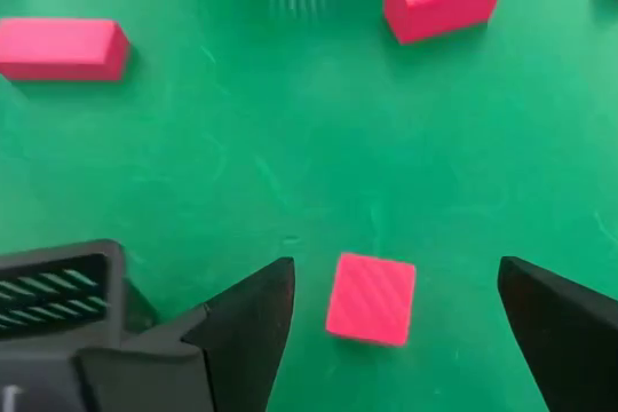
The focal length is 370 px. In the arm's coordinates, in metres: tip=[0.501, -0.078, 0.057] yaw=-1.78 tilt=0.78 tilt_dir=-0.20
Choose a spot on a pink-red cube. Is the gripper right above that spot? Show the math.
Pink-red cube: pixel (373, 299)
Where the gripper would land: (393, 286)
Error right in the picture: about -0.007 m
Error up in the picture: about -0.005 m
Picture right, in the arm's axes = (cos(yaw), sin(yaw)) = (cos(-1.78), sin(-1.78)) = (-0.208, -0.978)
Picture up, in the arm's axes = (-sin(yaw), cos(yaw)) = (0.978, -0.208)
Move = error right * picture right + error up * picture up = -0.007 * (-0.208, -0.978) + (-0.005) * (0.978, -0.208) = (-0.003, 0.008) m
Target = tip + move = (0.501, -0.078) + (-0.003, 0.008) = (0.498, -0.070) m
Distance to move = sqrt((-0.003)^2 + 0.008^2) = 0.009 m
Lined up (within 0.02 m)? 0.009 < 0.02, so yes
